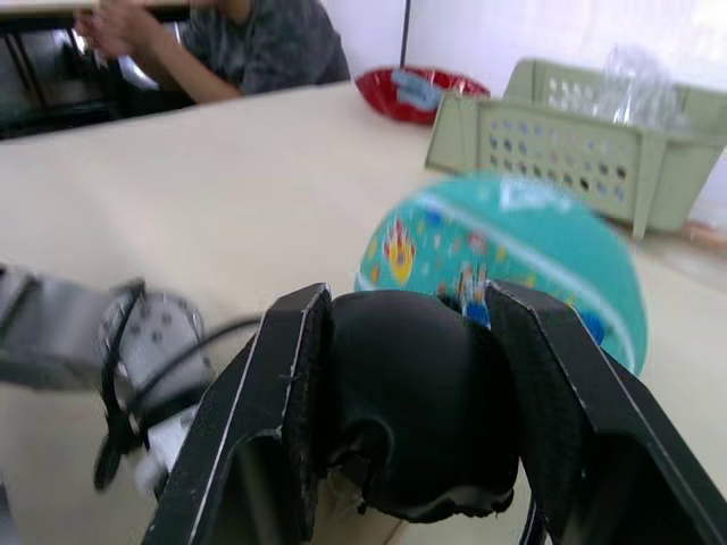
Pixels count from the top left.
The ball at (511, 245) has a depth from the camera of 22.9 cm.
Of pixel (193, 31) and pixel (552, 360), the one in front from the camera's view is pixel (552, 360).
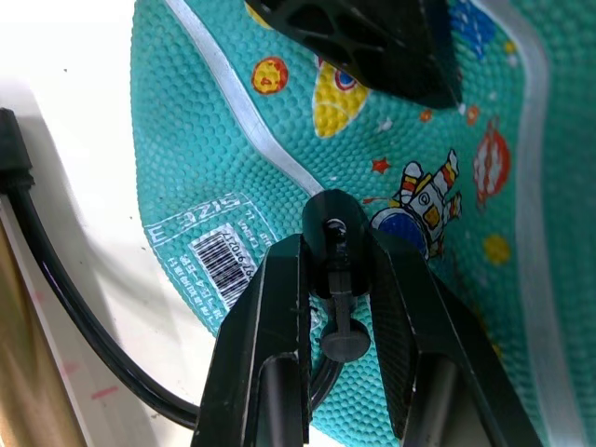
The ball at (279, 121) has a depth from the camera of 9.7 cm.
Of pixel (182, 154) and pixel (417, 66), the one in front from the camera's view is pixel (417, 66).
